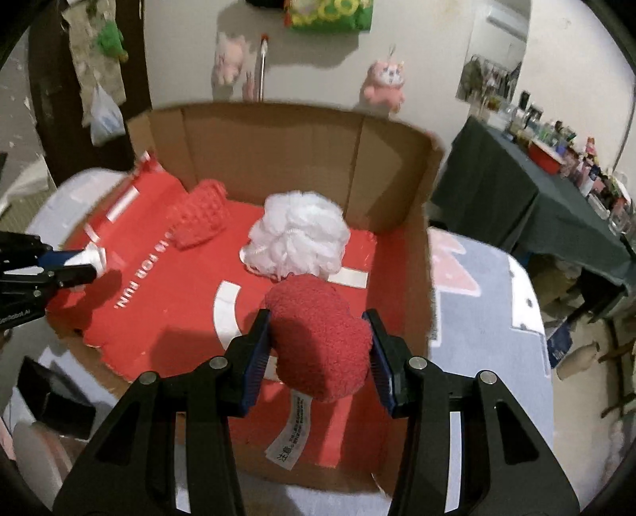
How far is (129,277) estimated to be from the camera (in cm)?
21.9

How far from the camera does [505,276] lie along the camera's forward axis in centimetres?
26.1

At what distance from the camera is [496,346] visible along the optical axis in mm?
196

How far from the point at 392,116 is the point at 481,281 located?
1023 mm

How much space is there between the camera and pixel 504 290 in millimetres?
245

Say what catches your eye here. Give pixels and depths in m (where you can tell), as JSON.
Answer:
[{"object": "red mesh sponge", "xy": [203, 218]}, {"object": "red floor", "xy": [171, 318], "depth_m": 0.195}, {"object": "dark-clothed table", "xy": [517, 206], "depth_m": 0.509}, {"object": "white bath pouf", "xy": [298, 238], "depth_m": 0.206}, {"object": "red plush toy", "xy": [320, 341], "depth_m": 0.089}]

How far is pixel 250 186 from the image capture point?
0.29 m

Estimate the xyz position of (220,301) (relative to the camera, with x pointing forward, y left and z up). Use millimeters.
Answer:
(213, 89, -45)

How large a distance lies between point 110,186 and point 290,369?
48.6cm

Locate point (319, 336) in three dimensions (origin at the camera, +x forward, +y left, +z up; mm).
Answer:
(90, -1, -32)

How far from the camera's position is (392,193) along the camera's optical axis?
24.5 centimetres

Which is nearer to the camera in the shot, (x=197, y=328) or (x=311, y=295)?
(x=311, y=295)

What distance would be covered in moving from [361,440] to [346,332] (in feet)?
0.39

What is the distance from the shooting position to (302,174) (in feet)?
0.85

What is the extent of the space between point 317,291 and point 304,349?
30mm

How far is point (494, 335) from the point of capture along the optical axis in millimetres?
205

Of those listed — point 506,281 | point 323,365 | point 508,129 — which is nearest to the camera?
point 323,365

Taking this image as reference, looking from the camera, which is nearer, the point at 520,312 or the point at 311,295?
the point at 311,295
